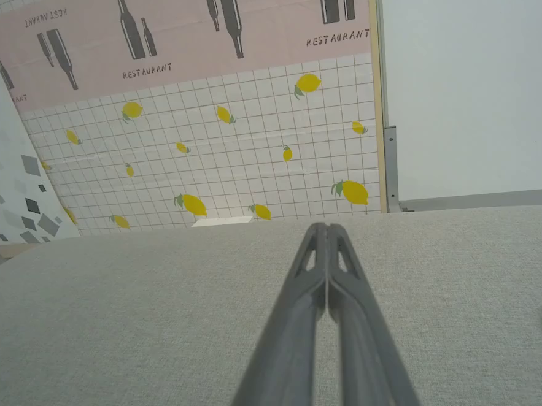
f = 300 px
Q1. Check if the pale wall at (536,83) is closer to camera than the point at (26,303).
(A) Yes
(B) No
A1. B

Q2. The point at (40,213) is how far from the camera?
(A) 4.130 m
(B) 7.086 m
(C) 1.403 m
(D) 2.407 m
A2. C

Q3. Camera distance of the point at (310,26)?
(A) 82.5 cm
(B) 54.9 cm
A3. A

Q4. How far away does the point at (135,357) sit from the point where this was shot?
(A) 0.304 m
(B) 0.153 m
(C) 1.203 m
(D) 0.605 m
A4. A

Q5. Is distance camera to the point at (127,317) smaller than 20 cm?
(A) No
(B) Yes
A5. A

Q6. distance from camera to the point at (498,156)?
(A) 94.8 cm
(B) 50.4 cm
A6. A

